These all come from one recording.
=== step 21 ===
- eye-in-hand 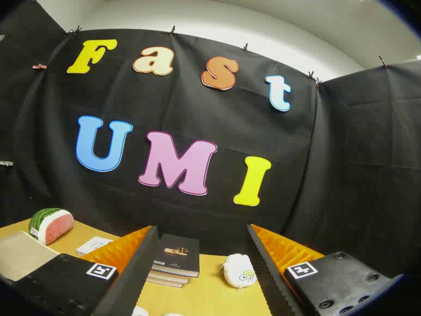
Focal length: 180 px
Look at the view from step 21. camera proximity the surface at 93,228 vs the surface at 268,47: The surface at 93,228
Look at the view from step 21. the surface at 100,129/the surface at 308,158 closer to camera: The surface at 100,129
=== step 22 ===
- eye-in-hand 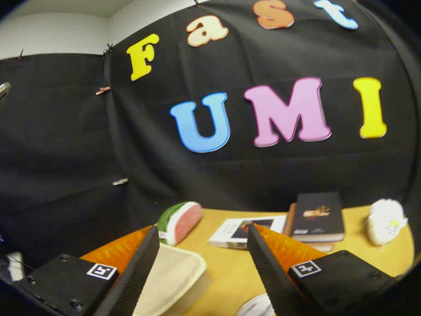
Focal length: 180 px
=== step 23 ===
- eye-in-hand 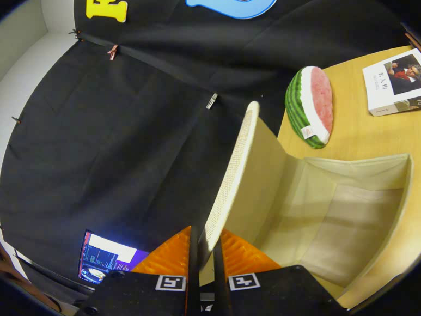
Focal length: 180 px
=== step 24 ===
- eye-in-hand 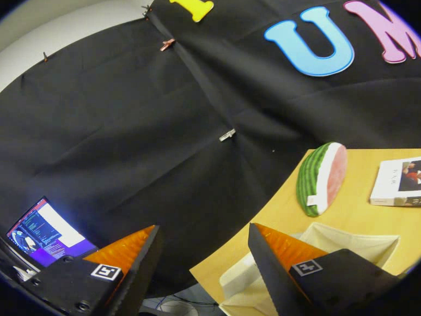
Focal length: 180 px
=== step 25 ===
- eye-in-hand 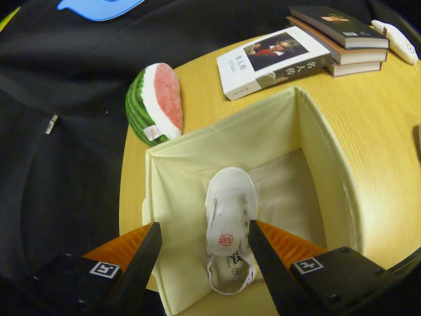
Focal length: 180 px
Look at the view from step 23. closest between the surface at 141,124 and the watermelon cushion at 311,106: The watermelon cushion at 311,106
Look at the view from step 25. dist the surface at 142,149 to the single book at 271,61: 44.3 cm
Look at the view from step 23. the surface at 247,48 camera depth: 62.4 cm
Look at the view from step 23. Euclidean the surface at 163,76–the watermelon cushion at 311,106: 85.6 cm
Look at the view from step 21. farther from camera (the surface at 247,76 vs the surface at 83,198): The surface at 247,76
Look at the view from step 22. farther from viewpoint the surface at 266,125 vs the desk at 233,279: The surface at 266,125
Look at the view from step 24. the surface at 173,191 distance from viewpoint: 90.3 cm
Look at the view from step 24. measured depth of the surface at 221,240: 101.4 cm
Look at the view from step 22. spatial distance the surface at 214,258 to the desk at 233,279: 13.4 cm
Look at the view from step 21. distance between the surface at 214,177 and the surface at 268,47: 116.0 cm
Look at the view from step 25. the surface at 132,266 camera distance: 7.8 cm
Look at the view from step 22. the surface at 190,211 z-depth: 74.6 cm
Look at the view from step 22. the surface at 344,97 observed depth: 58.6 cm
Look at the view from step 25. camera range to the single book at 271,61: 32.1 cm
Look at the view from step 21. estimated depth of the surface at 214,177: 92.1 cm
